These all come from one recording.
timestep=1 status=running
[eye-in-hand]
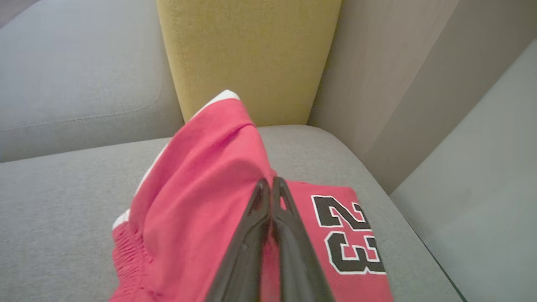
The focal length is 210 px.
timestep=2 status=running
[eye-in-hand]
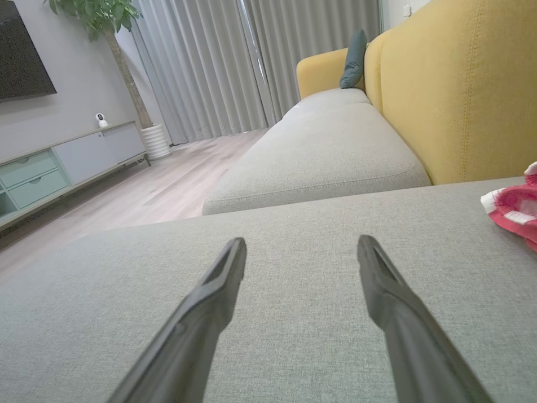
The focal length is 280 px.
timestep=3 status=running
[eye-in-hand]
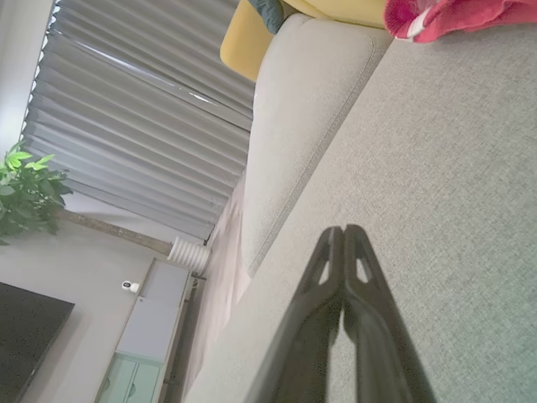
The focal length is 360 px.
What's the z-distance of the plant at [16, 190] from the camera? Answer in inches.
130.5in.
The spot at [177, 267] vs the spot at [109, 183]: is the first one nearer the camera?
Yes.
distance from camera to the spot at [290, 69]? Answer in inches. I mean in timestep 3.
43.8in.
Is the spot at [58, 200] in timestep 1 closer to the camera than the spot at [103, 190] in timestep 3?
Yes.
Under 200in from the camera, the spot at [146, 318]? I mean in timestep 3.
Yes.
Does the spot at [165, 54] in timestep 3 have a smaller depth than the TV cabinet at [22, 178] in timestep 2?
No.
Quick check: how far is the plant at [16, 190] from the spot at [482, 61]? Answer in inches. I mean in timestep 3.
149.0in.
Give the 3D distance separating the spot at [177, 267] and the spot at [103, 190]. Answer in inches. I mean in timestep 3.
58.1in.
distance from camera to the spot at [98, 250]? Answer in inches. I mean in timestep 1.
8.1in.
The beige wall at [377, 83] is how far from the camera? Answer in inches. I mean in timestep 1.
14.0in.
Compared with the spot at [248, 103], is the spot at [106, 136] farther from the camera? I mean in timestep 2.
No.
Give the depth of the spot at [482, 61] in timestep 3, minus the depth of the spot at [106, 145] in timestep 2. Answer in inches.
-99.3in.
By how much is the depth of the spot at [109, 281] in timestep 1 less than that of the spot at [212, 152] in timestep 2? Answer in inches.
116.7in.
